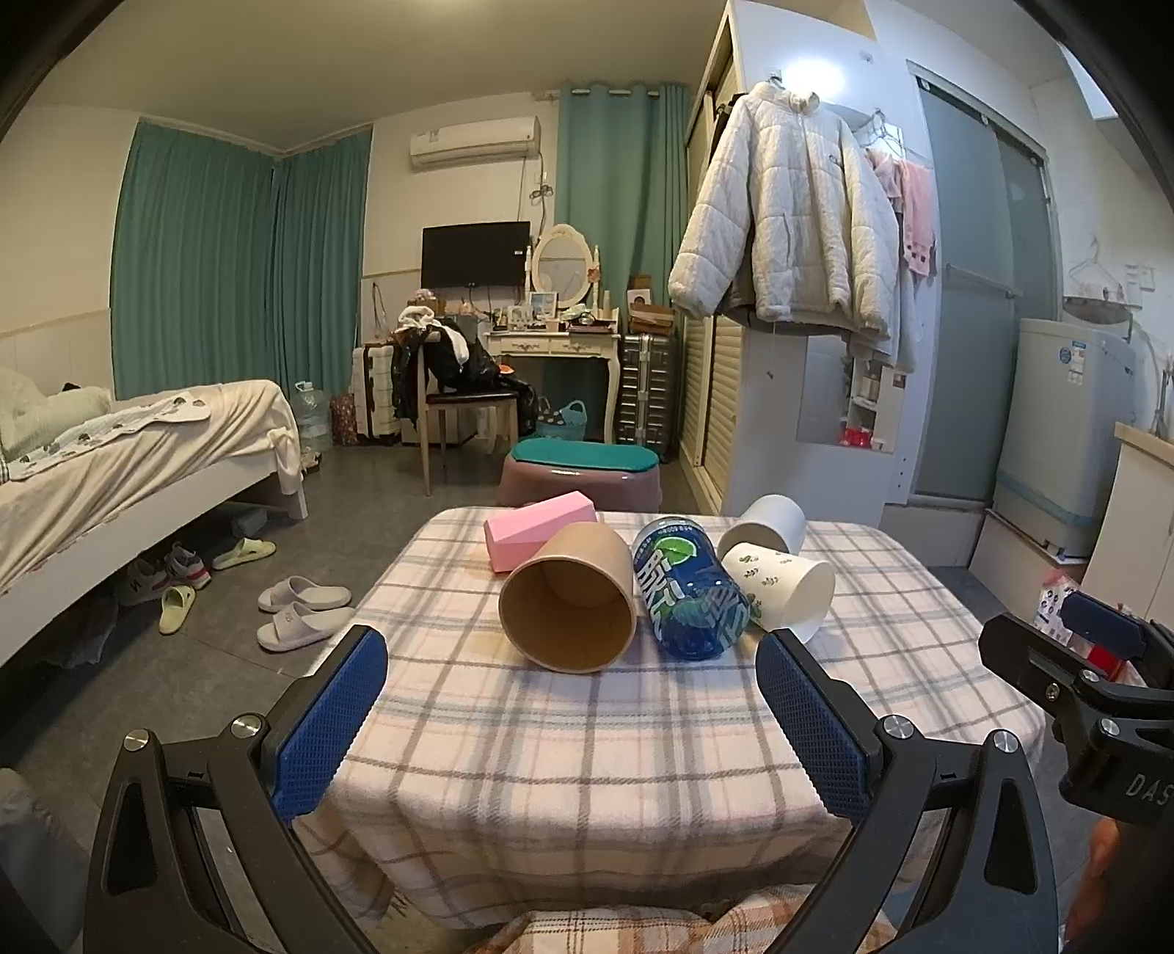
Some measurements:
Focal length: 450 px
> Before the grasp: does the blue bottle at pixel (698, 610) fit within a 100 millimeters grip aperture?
yes
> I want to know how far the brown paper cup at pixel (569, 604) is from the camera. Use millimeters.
363 millimeters
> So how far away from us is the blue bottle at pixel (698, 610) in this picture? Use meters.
0.284 meters
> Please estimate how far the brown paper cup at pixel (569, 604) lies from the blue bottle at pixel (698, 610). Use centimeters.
11.7 centimeters
